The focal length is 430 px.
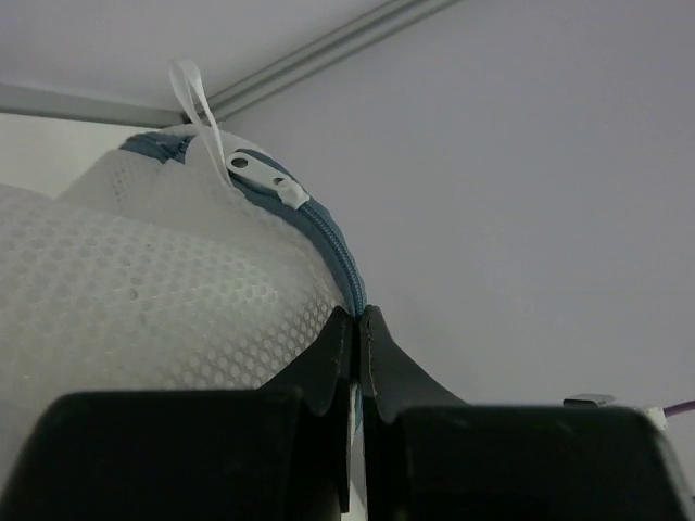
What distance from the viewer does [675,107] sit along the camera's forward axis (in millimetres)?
506

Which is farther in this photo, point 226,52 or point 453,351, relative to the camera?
point 453,351

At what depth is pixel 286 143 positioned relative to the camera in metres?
0.625

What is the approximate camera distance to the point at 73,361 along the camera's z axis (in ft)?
0.361

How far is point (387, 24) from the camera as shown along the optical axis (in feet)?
1.788

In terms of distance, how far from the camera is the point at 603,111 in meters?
0.525

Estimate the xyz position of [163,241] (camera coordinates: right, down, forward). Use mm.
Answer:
(-62, -6, 138)

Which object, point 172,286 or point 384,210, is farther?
point 384,210

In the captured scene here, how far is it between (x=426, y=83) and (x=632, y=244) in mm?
345

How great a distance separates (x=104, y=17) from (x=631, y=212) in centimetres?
60.7

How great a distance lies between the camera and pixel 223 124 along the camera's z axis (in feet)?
2.092

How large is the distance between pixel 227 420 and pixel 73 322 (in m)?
0.104

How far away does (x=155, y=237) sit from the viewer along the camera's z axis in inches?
5.43

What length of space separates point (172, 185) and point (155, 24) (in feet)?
0.939

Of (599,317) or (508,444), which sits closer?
(508,444)

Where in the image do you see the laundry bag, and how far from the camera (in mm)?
(164,315), 125 mm

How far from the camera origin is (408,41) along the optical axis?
556 millimetres

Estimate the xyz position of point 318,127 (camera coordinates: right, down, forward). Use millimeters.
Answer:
(-49, -192, 609)
